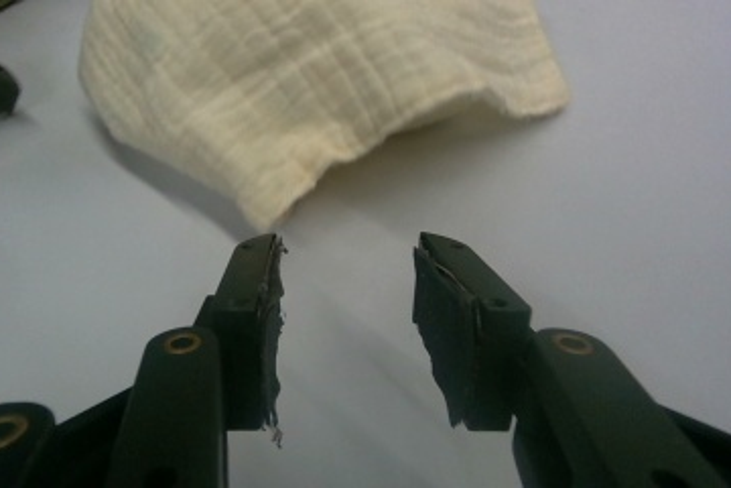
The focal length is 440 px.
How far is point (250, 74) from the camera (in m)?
0.147
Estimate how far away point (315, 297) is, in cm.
15.2
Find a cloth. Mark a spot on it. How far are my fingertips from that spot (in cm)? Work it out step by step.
Where the fingertips would meet: at (344, 269), depth ≈ 11.2 cm
Cloth: at (317, 92), depth ≈ 14.8 cm
Ahead = object depth − fingertip depth = 14.8 − 11.2 = 3.6 cm
Right of the fingertips ≈ -0.6 cm
Down from the fingertips ≈ -5.7 cm
Distance = √(ahead² + right² + down²) = √(3.6² + (-0.6)² + (-5.7)²) = 6.8 cm
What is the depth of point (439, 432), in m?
0.127
